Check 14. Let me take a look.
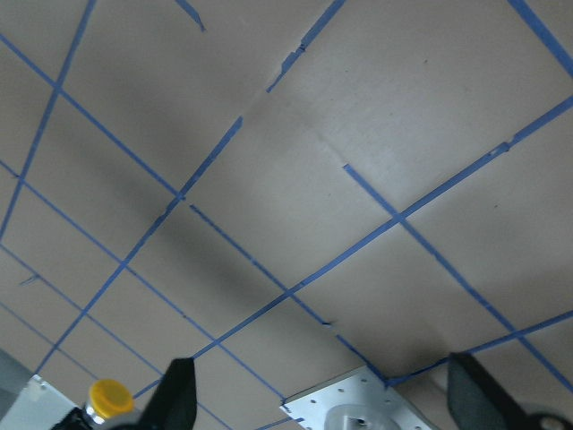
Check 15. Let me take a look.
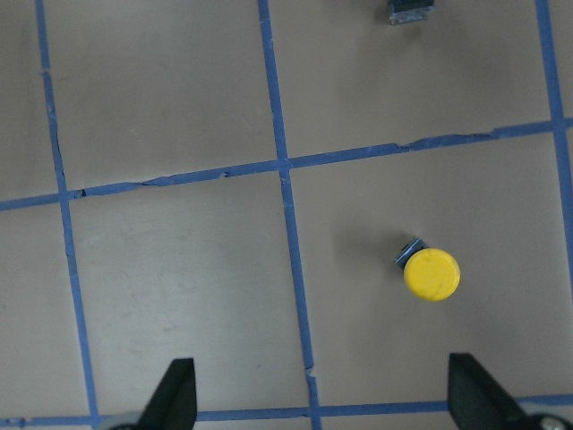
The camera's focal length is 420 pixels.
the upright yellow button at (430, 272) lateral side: right
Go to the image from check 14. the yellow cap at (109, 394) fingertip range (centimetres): 38.9
